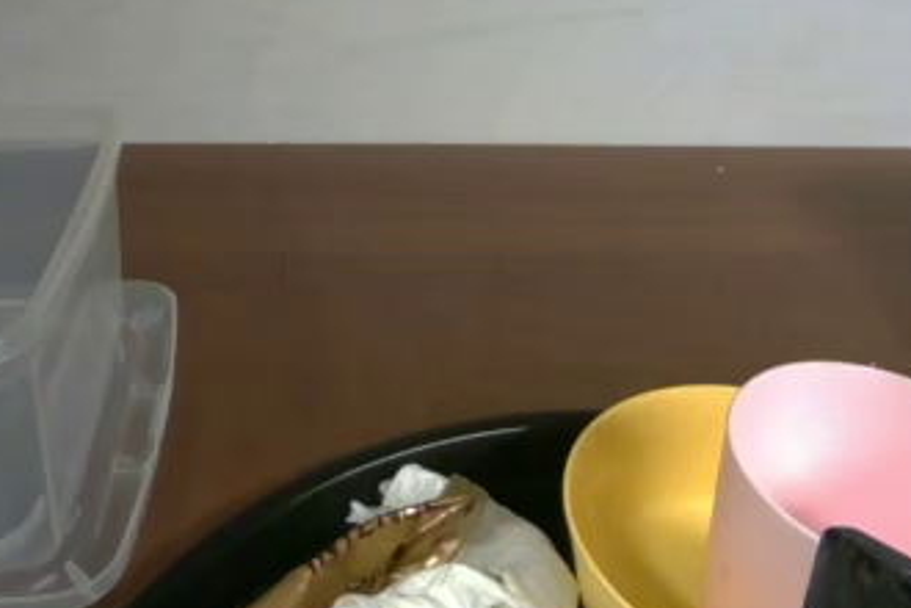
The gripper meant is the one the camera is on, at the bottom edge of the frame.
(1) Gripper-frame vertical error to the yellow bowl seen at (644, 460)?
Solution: down: 0.123 m
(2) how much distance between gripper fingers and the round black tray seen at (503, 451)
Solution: 0.250 m
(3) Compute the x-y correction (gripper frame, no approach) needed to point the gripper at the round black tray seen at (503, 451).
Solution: right: 0.047 m, down: 0.140 m
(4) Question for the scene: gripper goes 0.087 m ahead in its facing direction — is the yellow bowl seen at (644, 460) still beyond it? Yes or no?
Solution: yes
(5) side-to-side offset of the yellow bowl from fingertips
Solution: right: 0.091 m
